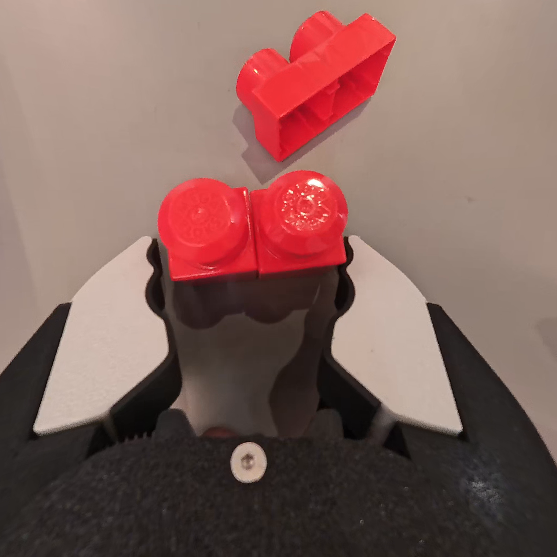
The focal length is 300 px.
I'd like the distance from the camera to the spot at pixel <247, 179>. -> 145 mm or so.
As seen in the photo, which lies farther from the camera: the spot at pixel <541, 50> or the spot at pixel <0, 168>? -> The spot at pixel <541, 50>, it's more distant.
Say how far the spot at pixel <541, 50> is from the spot at pixel <0, 168>. -> Approximately 291 mm.
